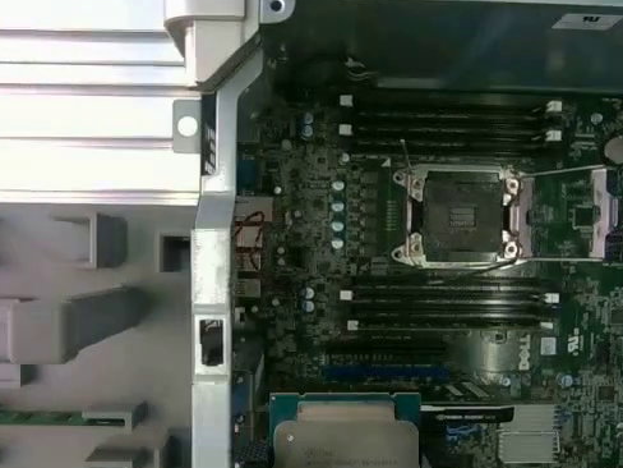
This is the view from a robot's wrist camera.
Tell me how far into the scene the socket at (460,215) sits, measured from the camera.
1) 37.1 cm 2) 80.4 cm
1
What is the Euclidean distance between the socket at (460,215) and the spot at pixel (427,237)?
2.9 cm
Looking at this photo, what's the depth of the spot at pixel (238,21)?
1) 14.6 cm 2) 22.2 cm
2
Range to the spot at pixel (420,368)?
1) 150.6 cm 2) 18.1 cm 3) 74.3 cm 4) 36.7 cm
4
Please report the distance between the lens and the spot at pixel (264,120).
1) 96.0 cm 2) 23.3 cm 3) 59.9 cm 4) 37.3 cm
4
